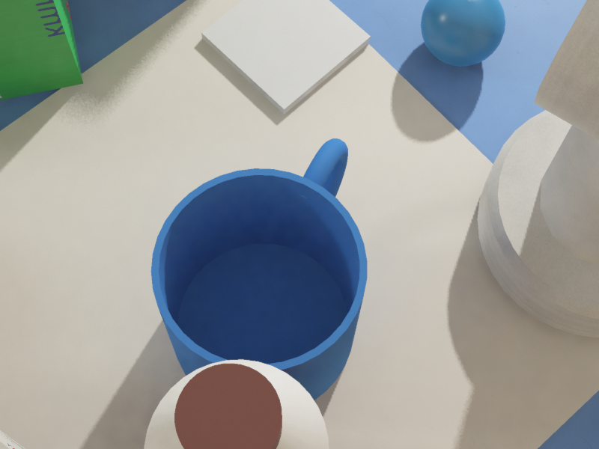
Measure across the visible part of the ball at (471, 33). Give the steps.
True span ≈ 4.1 cm
Opposite edges: (421, 33), (503, 33)
Span in the image = 503 − 421 = 82 px
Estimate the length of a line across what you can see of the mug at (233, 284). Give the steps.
True span ≈ 8.5 cm
Opposite edges: (155, 298), (366, 262)
Span in the image = √((366 − 155)² + (298 − 262)²) = 214 px
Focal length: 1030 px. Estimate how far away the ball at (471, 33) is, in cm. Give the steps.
Distance from the camera = focal length × true span ÷ span in the image = 1030 × 4.1 ÷ 82 = 51.5 cm
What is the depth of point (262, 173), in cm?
42.3
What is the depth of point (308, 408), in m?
0.334
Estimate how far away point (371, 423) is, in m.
0.467
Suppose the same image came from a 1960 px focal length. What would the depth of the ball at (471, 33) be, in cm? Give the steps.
Distance from the camera = focal length × true span ÷ span in the image = 1960 × 4.1 ÷ 82 = 98.0 cm
